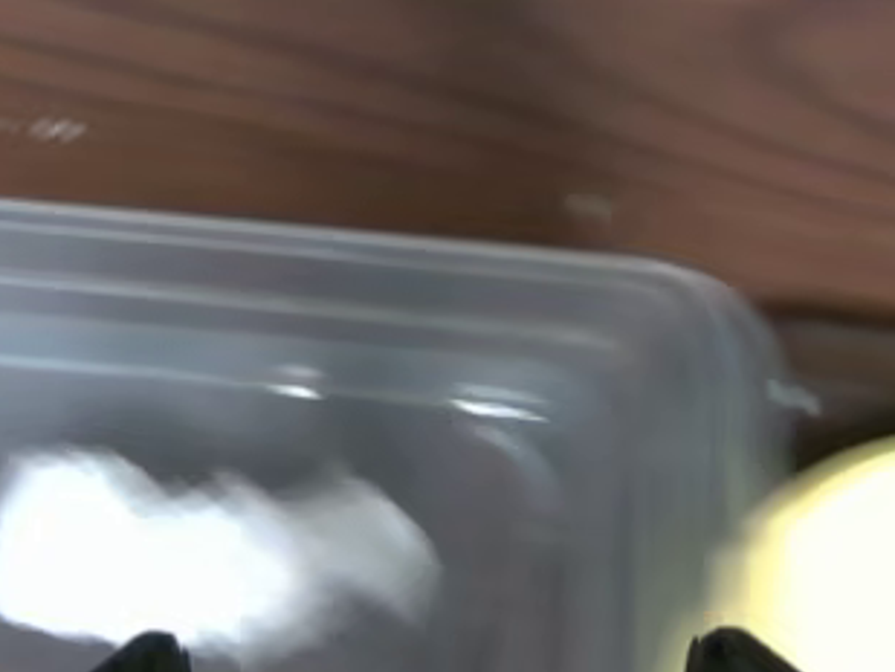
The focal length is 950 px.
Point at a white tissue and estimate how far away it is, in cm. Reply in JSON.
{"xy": [224, 563], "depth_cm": 24.0}
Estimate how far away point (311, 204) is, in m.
0.28
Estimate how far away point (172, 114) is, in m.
0.28
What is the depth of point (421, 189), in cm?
27.9
